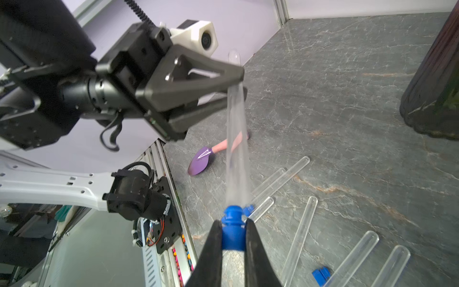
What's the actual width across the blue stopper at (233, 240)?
1 centimetre
